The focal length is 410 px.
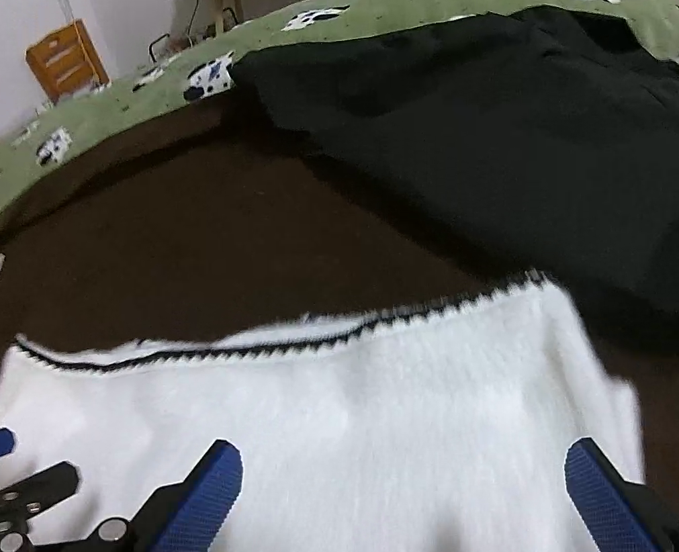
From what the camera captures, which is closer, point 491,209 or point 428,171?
point 491,209

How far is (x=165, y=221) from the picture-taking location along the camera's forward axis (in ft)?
1.543

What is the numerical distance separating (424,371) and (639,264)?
149mm

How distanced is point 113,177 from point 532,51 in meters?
0.641

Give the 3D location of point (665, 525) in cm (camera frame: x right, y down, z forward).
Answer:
(6.4, 4.9, 5.2)

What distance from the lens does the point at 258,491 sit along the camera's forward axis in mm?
211

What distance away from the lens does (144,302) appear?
14.89 inches

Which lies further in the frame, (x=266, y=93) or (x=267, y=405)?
(x=266, y=93)

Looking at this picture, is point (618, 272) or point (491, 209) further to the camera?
point (491, 209)

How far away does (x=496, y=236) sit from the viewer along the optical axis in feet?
0.864

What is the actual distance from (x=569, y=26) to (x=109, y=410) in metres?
0.635

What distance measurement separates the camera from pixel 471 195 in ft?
0.959

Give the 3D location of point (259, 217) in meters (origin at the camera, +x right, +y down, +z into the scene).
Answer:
(-0.081, -0.059, 0.411)

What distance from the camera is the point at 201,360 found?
0.297 m

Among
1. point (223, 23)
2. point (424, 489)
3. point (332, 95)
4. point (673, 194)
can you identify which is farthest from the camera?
point (223, 23)

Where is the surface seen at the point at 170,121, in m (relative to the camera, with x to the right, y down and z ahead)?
(-0.259, -0.236, 0.559)

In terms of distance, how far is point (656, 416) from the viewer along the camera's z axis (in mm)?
175

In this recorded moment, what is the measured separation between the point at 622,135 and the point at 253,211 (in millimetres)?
358

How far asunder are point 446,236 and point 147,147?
1.685ft

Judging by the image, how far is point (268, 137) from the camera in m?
0.528

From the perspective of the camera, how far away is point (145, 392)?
0.290 metres

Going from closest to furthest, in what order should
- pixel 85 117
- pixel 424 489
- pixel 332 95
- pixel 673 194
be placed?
1. pixel 424 489
2. pixel 673 194
3. pixel 332 95
4. pixel 85 117

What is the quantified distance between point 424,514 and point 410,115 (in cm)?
34.9
